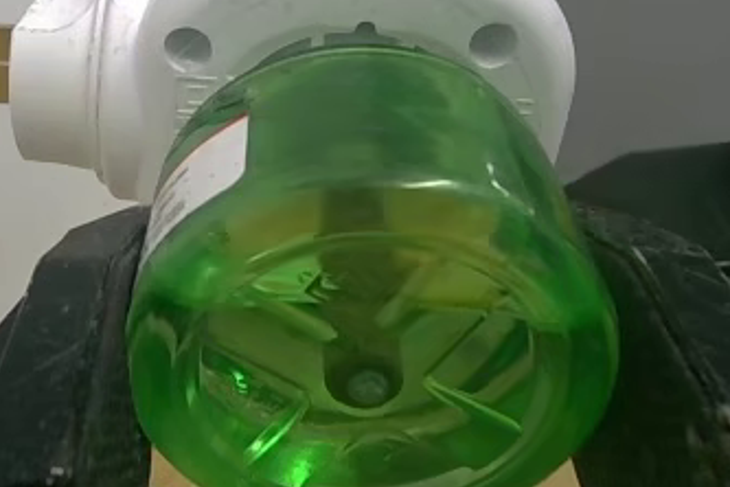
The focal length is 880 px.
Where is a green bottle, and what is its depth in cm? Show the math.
Location: (373, 347)
Edge pixels: (135, 391), (567, 203)
Size in the image = √((567 − 135)² + (391 − 203)²) = 471 px
True size ≈ 3.9 cm
Depth = focal length × true size ÷ size in the image = 880 × 3.9 ÷ 471 = 7.3 cm
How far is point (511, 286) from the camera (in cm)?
6.7
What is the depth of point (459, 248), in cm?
6.6
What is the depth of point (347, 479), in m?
0.079
